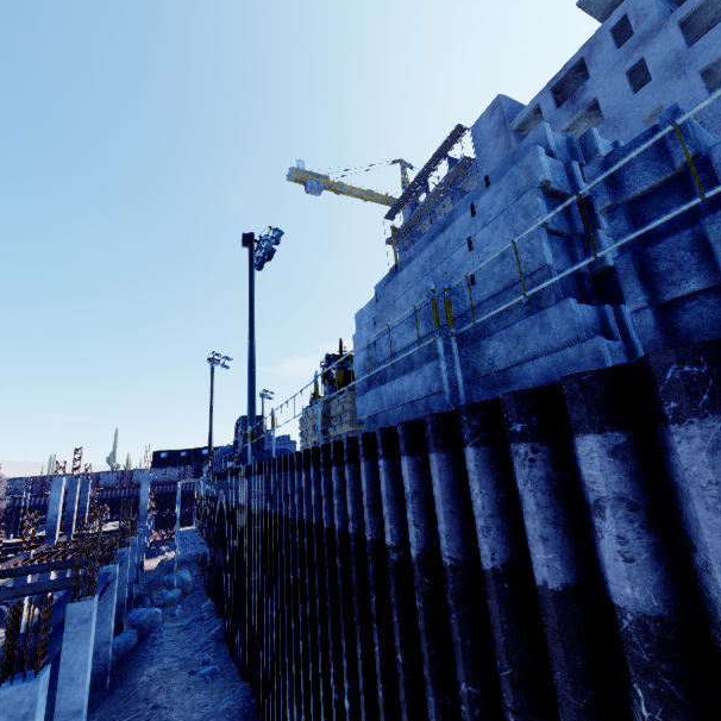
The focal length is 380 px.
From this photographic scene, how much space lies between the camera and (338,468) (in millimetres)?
5554

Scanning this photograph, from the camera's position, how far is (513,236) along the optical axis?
359cm

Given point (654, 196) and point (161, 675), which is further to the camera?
point (161, 675)

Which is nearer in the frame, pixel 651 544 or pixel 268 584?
pixel 651 544

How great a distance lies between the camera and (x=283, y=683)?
752 centimetres

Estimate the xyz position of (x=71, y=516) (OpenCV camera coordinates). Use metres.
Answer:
(-22.46, 12.16, 30.20)

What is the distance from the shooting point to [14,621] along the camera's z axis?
21.4ft

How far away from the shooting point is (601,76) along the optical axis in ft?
87.3

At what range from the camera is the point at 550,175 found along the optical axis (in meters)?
3.39

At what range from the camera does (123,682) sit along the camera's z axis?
13575 millimetres

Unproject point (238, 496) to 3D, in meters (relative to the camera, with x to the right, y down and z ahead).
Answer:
(-4.30, 4.80, 13.60)

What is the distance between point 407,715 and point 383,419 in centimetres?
325

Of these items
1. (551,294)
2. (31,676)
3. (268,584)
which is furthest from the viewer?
(268,584)

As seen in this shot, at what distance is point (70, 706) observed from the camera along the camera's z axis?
9.77 meters

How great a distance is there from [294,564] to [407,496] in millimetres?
4597

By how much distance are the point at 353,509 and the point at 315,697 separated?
11.3 ft

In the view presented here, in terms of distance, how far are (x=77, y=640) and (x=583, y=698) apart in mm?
12952

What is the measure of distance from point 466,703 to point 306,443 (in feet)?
26.2

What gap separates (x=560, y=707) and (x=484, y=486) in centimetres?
129

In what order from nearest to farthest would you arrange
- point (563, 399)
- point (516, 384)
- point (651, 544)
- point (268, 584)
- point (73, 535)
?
point (651, 544)
point (563, 399)
point (516, 384)
point (268, 584)
point (73, 535)

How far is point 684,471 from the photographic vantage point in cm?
173

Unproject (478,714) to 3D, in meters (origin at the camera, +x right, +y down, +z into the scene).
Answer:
(0.90, 2.66, 2.88)

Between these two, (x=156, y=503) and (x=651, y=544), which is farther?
(x=156, y=503)
